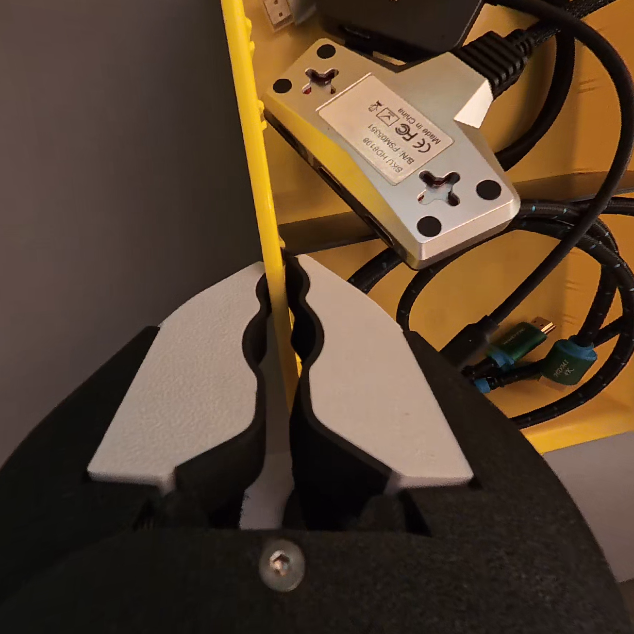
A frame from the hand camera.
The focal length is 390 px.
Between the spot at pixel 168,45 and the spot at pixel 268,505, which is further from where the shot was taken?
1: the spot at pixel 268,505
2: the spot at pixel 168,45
1
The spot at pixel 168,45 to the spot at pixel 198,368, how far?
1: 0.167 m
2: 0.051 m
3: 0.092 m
1
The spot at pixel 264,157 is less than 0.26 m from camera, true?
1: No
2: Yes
2
